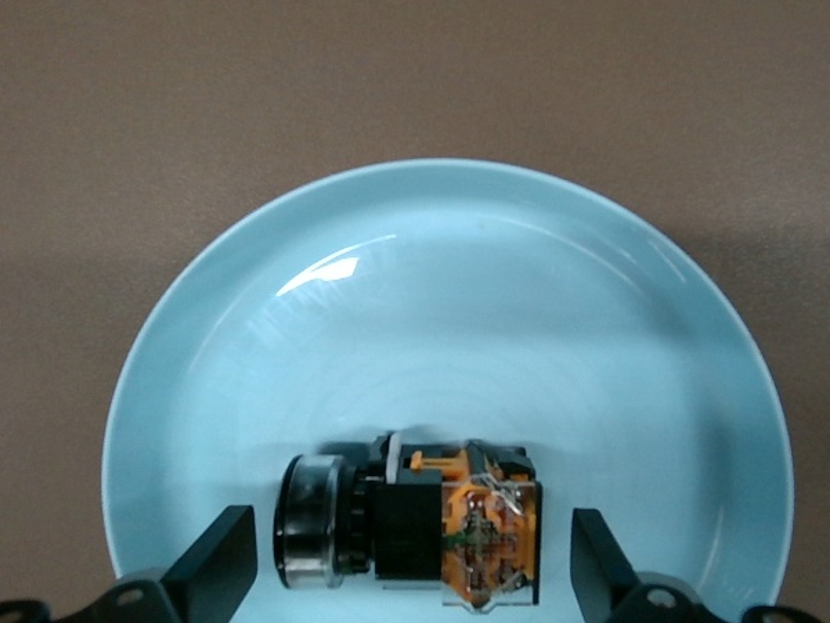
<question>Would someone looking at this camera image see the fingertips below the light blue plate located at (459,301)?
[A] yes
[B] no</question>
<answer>A</answer>
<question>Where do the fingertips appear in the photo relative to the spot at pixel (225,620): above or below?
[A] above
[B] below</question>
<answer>A</answer>
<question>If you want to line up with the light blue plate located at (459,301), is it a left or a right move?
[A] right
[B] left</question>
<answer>A</answer>
